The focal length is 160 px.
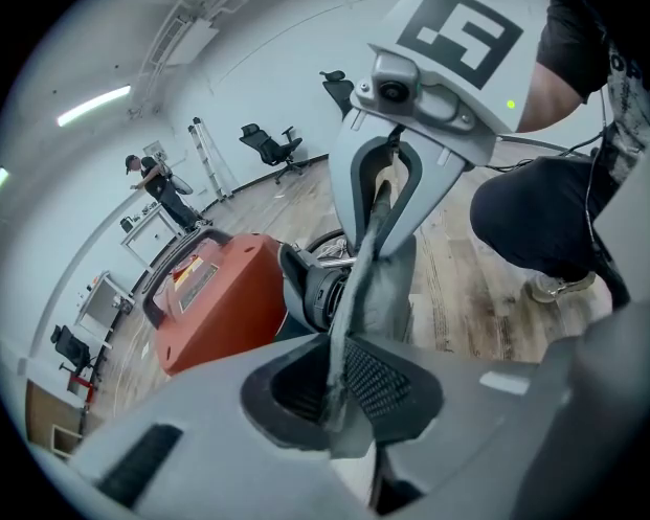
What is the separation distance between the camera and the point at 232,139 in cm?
225.7

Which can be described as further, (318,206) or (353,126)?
(318,206)

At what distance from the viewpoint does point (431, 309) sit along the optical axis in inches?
15.54

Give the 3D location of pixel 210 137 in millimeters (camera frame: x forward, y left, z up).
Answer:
(2263, 2257, 2374)

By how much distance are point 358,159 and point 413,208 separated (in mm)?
56

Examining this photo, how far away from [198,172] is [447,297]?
4716 millimetres

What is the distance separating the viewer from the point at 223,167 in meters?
2.763

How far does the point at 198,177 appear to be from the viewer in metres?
3.020

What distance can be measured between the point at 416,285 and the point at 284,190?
1.720m

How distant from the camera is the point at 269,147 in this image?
1.932 m

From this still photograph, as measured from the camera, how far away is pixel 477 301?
0.343 m

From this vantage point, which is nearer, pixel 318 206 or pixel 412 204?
pixel 412 204

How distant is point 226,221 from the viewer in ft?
5.987

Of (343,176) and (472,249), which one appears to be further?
(472,249)

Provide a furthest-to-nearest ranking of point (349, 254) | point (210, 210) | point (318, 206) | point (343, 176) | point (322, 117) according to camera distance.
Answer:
1. point (210, 210)
2. point (322, 117)
3. point (318, 206)
4. point (349, 254)
5. point (343, 176)

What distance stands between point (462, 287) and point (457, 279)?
0.096 feet

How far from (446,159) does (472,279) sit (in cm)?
51.3

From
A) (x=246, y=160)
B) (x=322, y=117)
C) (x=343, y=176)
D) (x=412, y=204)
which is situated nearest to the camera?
(x=412, y=204)

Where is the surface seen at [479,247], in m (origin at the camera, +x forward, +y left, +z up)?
(0.445, -0.580, 0.046)

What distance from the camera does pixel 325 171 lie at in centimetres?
176.0

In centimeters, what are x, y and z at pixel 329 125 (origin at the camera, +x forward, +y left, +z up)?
(181.6, -3.9, 188.9)

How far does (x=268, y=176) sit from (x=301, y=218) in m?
2.279

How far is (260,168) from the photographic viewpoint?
8.673 feet
